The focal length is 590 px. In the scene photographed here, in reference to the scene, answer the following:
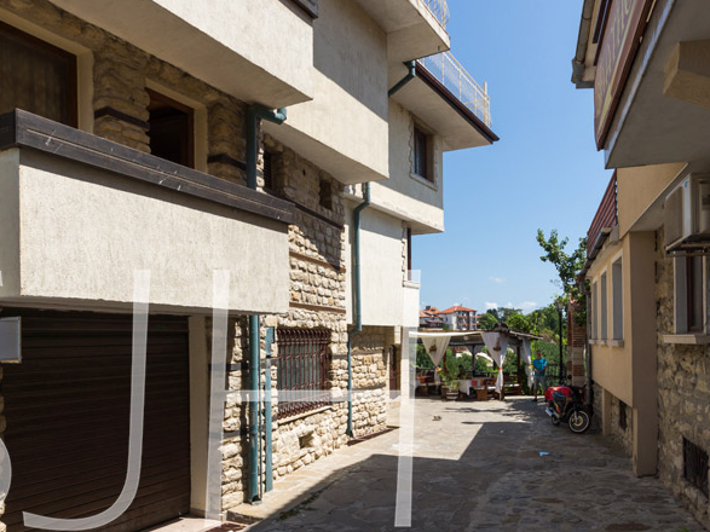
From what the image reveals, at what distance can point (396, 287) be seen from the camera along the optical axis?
13.7 metres

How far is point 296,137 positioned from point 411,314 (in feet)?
23.6

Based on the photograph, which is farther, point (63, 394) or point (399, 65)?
point (399, 65)

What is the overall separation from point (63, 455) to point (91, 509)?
670 millimetres

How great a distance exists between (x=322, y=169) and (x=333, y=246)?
4.60 feet

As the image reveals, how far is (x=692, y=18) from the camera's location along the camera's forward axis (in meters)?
2.92

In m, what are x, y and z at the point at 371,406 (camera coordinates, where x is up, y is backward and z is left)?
(-2.96, -12.55, -0.40)

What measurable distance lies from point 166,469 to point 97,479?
3.18ft

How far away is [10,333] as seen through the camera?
4.36 meters

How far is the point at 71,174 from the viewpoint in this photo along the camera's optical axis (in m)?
4.51

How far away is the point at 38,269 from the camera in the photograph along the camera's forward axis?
4.21 m

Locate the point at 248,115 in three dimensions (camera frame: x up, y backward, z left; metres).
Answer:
(1.88, -7.53, 1.29)

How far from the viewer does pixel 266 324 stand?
799cm

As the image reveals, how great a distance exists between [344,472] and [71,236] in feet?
19.6

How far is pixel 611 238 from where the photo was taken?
9.14 m

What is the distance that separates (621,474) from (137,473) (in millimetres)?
6254

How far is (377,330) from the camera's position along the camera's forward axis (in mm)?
13618

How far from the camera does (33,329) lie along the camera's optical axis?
17.8 feet

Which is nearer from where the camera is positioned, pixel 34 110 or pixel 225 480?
pixel 34 110

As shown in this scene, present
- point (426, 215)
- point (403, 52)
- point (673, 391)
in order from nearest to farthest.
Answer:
point (673, 391) → point (403, 52) → point (426, 215)

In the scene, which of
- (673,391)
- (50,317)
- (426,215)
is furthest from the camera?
(426,215)

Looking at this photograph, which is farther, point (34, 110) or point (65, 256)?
point (34, 110)

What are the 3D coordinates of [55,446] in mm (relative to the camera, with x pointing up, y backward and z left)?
(-1599, -5650, 2625)
